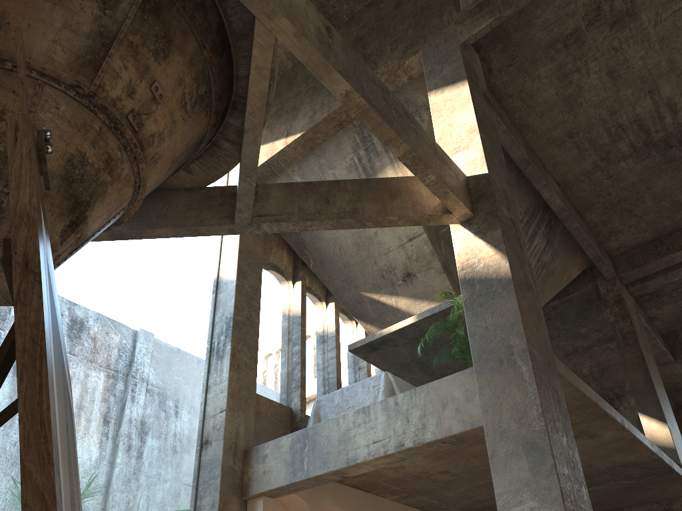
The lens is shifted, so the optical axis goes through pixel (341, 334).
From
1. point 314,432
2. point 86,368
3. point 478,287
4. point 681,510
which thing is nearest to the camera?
point 478,287

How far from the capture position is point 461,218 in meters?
6.90

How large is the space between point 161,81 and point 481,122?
14.1ft

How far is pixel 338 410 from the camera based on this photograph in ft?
28.1

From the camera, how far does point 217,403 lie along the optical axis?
8808 millimetres

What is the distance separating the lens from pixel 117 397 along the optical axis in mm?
48888

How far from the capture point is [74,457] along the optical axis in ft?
3.22

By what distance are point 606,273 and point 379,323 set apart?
5968 mm

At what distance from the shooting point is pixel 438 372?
37.0ft

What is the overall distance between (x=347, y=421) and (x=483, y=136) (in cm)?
403

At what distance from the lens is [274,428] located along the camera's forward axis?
9.40 metres

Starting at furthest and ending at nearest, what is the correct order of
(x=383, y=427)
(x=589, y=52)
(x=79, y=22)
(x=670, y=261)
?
(x=670, y=261) → (x=589, y=52) → (x=383, y=427) → (x=79, y=22)

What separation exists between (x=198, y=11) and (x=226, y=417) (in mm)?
5311

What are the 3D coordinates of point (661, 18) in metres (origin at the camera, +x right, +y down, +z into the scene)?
(4.76, -4.70, 8.69)

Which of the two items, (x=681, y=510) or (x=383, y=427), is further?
(x=681, y=510)

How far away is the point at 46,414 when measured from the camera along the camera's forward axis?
494 millimetres

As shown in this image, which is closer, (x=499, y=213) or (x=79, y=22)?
(x=79, y=22)

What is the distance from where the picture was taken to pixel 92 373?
151 ft

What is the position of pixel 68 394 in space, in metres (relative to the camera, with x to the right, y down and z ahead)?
(-0.45, 0.10, 0.96)

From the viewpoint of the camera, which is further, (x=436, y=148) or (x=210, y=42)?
(x=436, y=148)

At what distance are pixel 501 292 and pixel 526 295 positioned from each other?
33 cm

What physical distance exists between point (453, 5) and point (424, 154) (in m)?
4.03

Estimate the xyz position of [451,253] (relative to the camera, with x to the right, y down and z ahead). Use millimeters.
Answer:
(1980, -1443, 10451)
